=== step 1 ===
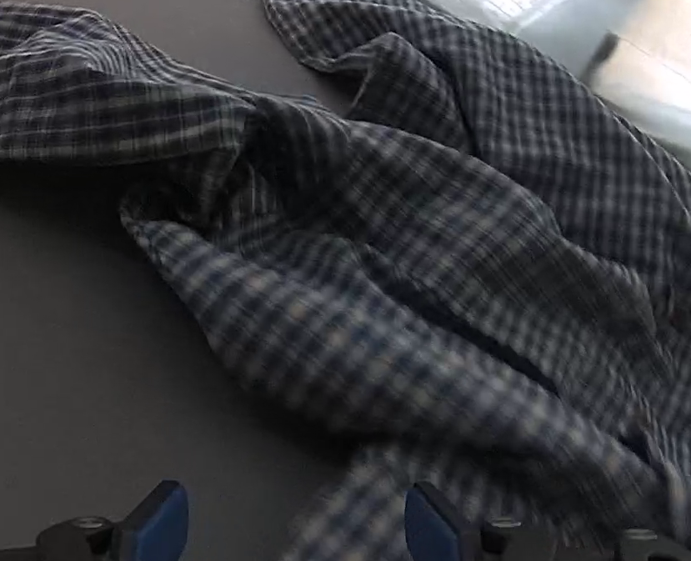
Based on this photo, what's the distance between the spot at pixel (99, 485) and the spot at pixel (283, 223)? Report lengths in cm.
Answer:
That's roughly 14 cm.
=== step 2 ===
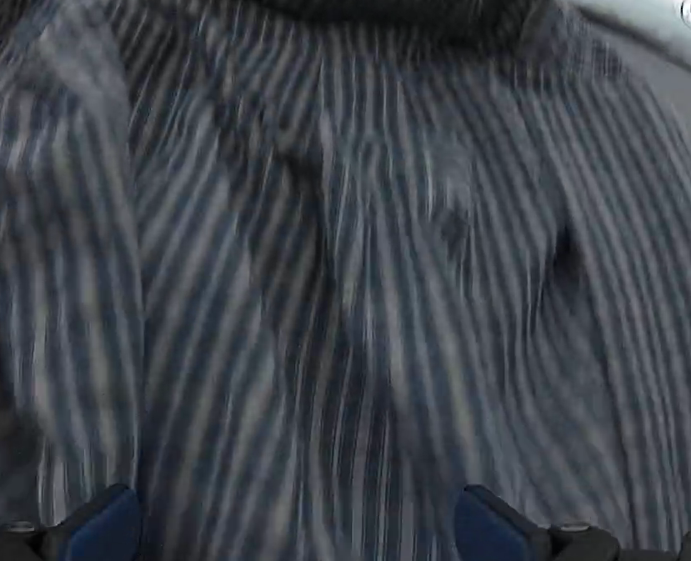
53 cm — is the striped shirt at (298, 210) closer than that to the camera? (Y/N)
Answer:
Y
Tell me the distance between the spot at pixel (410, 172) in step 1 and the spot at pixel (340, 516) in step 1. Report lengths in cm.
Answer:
About 16 cm apart.
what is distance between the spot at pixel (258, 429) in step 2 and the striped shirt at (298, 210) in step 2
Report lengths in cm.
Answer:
They're about 9 cm apart.
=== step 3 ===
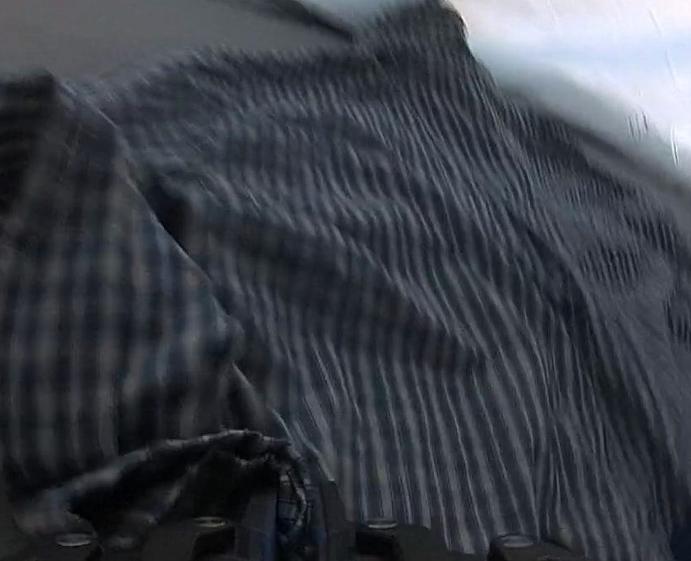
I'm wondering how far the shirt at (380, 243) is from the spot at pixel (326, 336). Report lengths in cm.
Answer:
Estimated: 7 cm.
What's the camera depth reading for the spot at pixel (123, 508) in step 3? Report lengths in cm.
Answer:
Estimated at 14 cm.
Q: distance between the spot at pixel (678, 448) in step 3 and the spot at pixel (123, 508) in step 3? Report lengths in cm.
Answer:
Close to 30 cm.
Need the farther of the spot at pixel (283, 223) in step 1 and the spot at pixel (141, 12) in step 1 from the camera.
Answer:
The spot at pixel (141, 12) in step 1 is the more distant one.
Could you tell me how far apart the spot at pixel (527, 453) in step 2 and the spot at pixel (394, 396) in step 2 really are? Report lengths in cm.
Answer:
~6 cm
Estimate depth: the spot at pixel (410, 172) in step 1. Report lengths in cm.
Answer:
Maybe 29 cm.
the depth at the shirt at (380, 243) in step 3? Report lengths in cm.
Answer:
The shirt at (380, 243) in step 3 sits about 30 cm away.
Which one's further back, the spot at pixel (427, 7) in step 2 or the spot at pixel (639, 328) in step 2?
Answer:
Looks like the spot at pixel (427, 7) in step 2.
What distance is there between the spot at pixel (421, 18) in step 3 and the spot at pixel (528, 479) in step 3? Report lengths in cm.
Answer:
Approximately 43 cm.
